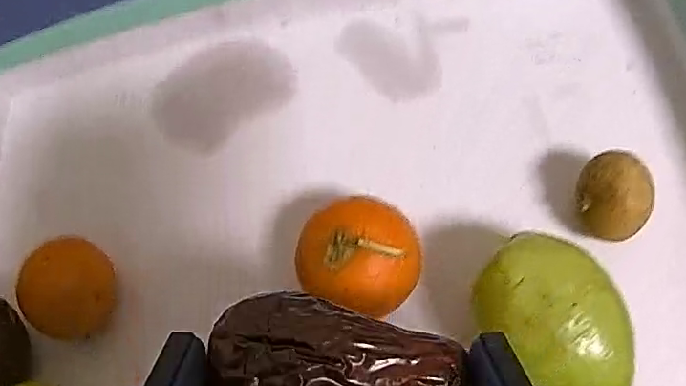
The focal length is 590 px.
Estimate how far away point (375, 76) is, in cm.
21.1
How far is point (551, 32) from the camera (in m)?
0.20
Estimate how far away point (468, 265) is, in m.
0.18
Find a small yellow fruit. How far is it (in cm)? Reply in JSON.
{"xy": [612, 196], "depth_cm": 15.4}
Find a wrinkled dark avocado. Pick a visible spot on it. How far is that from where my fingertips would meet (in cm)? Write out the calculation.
Where the fingertips would meet: pixel (336, 356), depth: about 12.9 cm
Wrinkled dark avocado: pixel (299, 373), depth: about 10.7 cm
Forward = object depth - fingertip depth = 10.7 - 12.9 = -2.2 cm
Right of the fingertips: about -0.7 cm
Down from the fingertips: about -0.3 cm
Total distance = sqrt(forward^2 + right^2 + down^2) = sqrt((-2.2)^2 + (-0.7)^2 + (-0.3)^2) = 2.3 cm
